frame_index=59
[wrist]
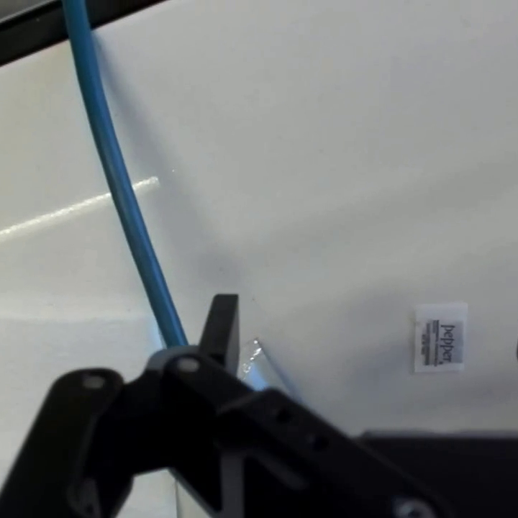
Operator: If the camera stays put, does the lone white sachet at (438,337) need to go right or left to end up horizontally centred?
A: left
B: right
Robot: A
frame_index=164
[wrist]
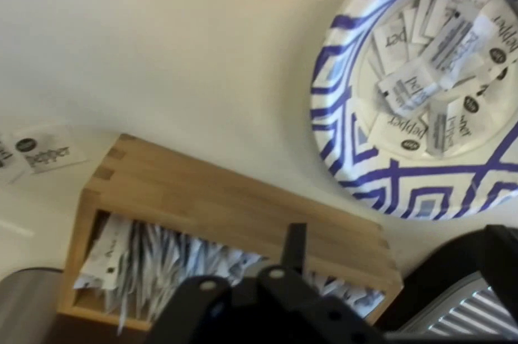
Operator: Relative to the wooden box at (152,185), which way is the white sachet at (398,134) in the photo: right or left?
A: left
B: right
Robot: B
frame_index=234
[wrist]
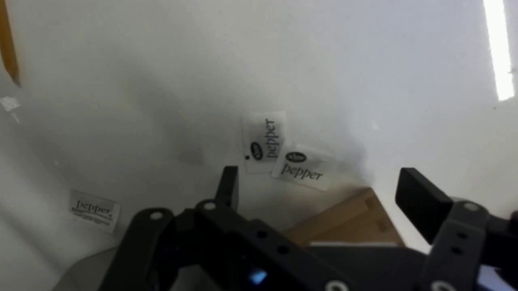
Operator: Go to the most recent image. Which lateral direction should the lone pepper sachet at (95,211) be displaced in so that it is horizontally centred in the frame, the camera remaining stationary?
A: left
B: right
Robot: B
